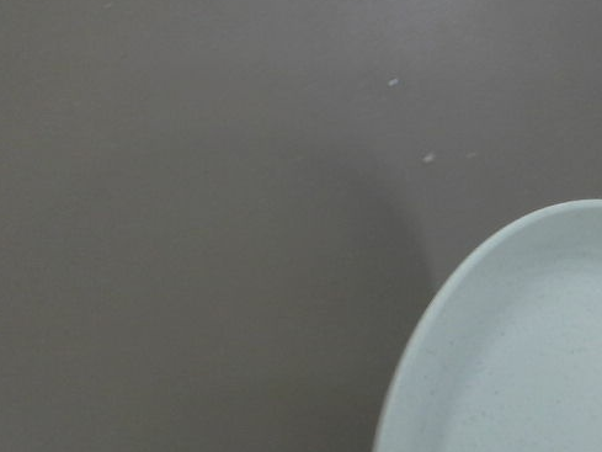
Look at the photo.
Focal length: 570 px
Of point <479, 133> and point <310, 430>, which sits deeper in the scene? Point <479, 133>.
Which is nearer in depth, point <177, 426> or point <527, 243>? The nearer one is point <527, 243>.
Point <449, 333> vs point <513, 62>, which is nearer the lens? Point <449, 333>.
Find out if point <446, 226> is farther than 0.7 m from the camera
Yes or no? no
